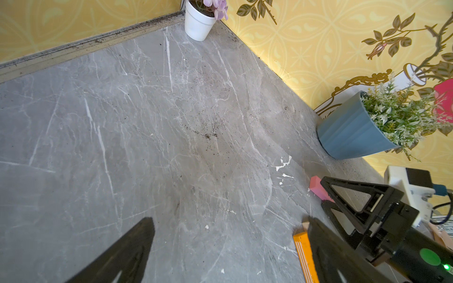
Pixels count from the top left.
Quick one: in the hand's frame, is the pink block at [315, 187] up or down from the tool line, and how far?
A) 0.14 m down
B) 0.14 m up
A) 0.14 m down
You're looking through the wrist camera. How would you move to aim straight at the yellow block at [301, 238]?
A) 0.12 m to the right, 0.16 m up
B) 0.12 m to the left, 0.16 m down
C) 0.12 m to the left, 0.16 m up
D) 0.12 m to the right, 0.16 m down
D) 0.12 m to the right, 0.16 m down
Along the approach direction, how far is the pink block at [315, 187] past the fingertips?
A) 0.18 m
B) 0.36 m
A) 0.18 m
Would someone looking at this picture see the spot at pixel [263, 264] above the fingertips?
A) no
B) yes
A) no
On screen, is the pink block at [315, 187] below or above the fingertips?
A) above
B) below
A) above
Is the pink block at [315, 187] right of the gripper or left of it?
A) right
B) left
A) right
